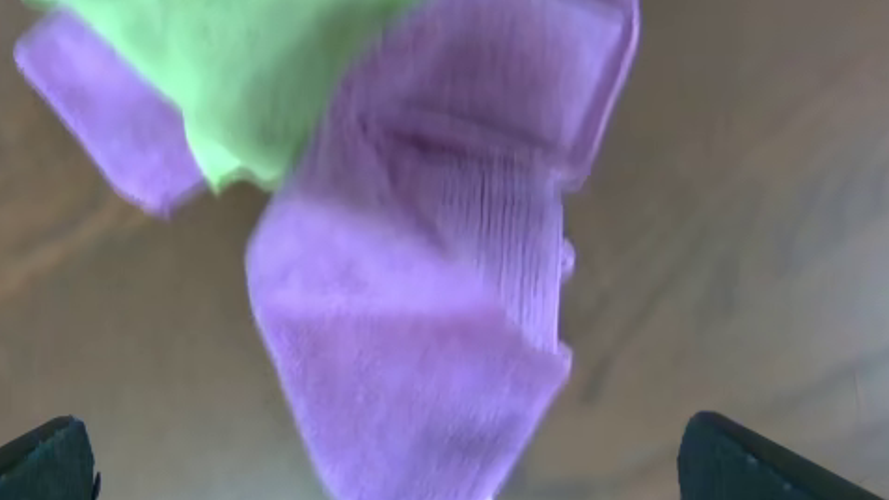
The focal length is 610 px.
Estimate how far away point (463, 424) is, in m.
0.268
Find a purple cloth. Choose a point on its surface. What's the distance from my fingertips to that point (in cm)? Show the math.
Where the fingertips would meet: at (375, 462), depth ≈ 9.5 cm
Purple cloth: at (118, 114), depth ≈ 27.0 cm
Forward = object depth − fingertip depth = 27.0 − 9.5 = 17.5 cm
Right of the fingertips ≈ -11.5 cm
Down from the fingertips ≈ -9.1 cm
Straight-line distance = √(forward² + right² + down²) = √(17.5² + (-11.5)² + (-9.1)²) = 22.8 cm
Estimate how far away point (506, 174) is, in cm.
22.4
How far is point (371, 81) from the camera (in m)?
0.220
